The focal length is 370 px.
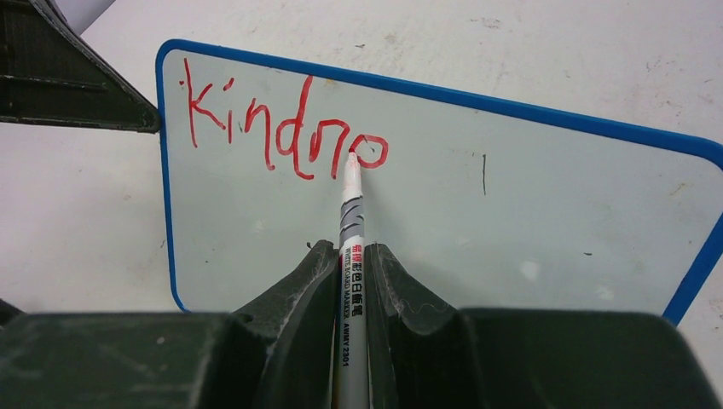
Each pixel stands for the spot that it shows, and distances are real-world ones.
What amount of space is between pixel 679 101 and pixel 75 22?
798 millimetres

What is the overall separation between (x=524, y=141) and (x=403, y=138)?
0.174ft

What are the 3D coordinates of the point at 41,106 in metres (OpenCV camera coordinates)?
(-0.185, -0.057, 0.213)

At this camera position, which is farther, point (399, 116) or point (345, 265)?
point (399, 116)

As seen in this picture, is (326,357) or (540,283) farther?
(540,283)

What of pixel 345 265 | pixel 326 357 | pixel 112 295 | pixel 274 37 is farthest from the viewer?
pixel 274 37

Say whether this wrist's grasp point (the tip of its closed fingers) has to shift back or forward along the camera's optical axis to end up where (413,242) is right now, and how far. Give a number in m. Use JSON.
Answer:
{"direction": "forward", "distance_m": 0.041}

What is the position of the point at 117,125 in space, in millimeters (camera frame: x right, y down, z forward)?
(-155, -50, 235)

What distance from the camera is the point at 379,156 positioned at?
7.27 inches

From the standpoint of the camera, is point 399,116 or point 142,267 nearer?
point 399,116

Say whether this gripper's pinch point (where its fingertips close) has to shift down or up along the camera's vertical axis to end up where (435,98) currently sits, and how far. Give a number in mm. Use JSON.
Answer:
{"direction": "up", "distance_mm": 65}

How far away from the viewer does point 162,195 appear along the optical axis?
0.40 m

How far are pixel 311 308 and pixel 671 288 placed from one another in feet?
0.49

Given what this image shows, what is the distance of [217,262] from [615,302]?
241 mm

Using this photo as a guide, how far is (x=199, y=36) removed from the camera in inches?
20.51

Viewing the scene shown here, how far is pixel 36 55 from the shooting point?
204 mm

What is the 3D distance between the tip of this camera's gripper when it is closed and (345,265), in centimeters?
1.8

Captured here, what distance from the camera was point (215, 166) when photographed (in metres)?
0.24

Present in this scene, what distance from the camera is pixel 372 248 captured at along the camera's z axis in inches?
5.08

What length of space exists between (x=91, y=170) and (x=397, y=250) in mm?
413

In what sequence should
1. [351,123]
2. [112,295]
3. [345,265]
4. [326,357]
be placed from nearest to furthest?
[326,357] < [345,265] < [351,123] < [112,295]

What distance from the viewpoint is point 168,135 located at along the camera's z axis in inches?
9.95

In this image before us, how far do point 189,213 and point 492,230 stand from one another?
8.18 inches

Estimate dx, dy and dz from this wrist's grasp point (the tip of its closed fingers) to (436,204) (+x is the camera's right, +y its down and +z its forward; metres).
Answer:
(0.040, -0.018, 0.029)

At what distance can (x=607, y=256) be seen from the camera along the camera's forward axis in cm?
15.1

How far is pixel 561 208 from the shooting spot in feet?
0.51

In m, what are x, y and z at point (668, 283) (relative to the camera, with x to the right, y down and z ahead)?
(0.122, 0.031, 0.145)
